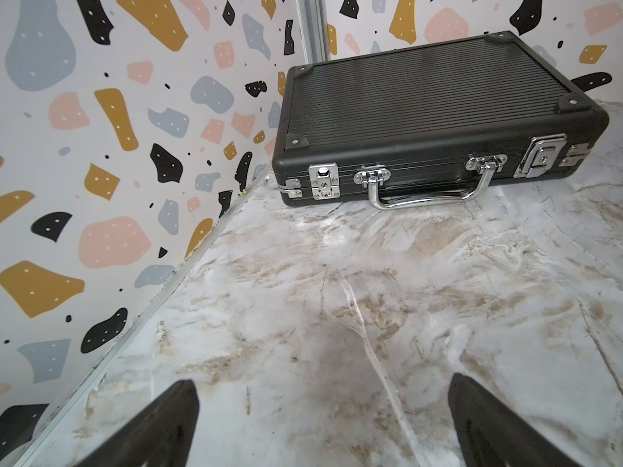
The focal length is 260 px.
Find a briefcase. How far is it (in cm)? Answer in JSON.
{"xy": [419, 104], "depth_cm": 26.6}
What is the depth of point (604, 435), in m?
0.154
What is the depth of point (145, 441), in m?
0.068
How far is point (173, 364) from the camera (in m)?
0.213
